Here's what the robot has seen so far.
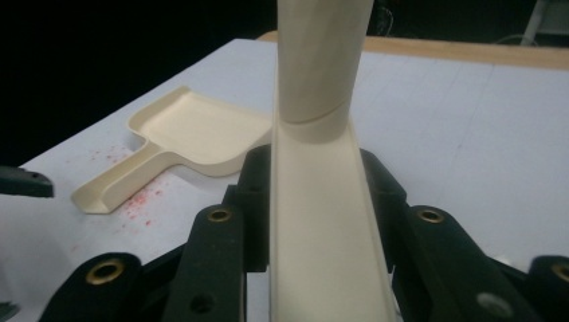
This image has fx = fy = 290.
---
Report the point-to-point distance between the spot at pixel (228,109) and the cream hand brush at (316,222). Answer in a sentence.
It comes to 285 mm.
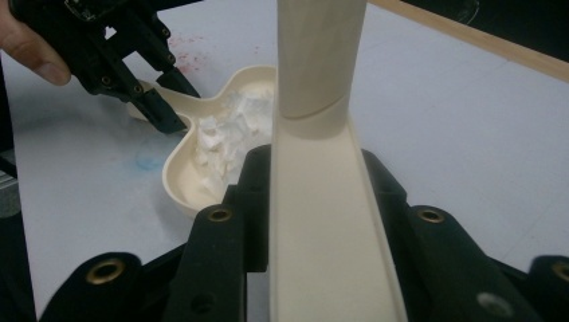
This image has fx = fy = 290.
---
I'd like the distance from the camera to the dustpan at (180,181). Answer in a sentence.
It's 212 mm away.
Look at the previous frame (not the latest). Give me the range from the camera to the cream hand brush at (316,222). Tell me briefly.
Depth: 75 mm.
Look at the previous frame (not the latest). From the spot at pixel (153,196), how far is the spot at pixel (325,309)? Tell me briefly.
roughly 227 mm
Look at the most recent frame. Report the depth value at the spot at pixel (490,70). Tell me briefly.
Around 333 mm.
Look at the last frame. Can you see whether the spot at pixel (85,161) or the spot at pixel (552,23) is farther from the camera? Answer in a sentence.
I'd go with the spot at pixel (552,23).
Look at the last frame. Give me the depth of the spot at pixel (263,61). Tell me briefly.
343 mm.
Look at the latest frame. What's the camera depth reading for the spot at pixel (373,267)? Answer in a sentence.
It's about 65 mm away.
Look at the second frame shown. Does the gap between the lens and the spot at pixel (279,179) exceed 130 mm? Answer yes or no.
no
